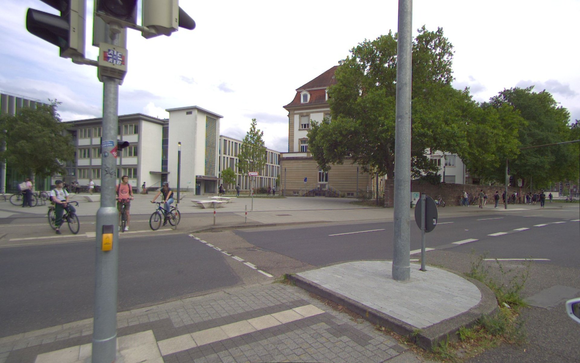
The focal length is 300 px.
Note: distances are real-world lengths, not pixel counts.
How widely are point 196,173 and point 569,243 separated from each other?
42.9m

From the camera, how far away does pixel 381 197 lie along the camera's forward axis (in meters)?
29.9

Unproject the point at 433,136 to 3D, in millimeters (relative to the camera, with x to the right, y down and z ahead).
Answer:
(11164, -3583, 23542)

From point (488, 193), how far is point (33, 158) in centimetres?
4508

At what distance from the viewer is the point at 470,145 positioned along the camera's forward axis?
23.1 meters

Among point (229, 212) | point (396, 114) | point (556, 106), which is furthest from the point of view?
point (556, 106)

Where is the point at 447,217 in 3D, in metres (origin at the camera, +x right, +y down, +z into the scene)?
(8.67, 1.80, 16.63)

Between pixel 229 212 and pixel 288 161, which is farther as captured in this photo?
pixel 288 161

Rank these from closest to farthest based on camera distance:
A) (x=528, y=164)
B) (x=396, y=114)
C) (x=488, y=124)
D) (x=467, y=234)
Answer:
(x=396, y=114) < (x=467, y=234) < (x=488, y=124) < (x=528, y=164)

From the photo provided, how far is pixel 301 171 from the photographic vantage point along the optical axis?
156ft

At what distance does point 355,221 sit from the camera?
13.9 metres

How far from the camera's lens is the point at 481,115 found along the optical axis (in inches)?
975

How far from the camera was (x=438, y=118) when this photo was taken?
23.5 meters

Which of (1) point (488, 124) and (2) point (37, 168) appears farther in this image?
(1) point (488, 124)

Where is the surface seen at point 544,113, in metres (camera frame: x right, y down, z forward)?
(37.16, -9.96, 43.89)

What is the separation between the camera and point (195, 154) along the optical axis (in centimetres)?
4568

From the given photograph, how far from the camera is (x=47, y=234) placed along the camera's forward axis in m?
8.86

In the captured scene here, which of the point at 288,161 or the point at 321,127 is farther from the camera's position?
the point at 288,161

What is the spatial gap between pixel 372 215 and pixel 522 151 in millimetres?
36868

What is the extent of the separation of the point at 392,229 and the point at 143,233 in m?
8.26

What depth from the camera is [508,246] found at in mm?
7861

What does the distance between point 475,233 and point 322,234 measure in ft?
17.3

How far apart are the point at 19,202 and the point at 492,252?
21.6 meters
